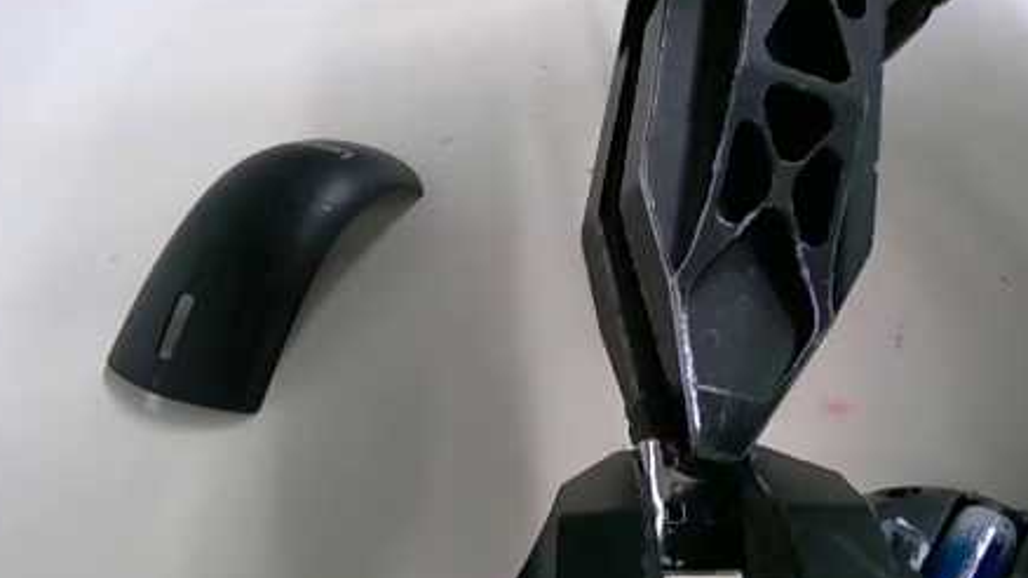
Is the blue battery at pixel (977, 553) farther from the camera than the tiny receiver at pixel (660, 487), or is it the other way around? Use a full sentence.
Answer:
Between the blue battery at pixel (977, 553) and the tiny receiver at pixel (660, 487), the more distant from the lens is the blue battery.
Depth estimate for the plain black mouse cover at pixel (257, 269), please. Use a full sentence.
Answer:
In this image, the depth of the plain black mouse cover at pixel (257, 269) is roughly 26.3 centimeters.
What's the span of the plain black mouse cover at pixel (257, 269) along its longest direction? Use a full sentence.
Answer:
At full length, the plain black mouse cover at pixel (257, 269) measures close to 9.8 centimeters.
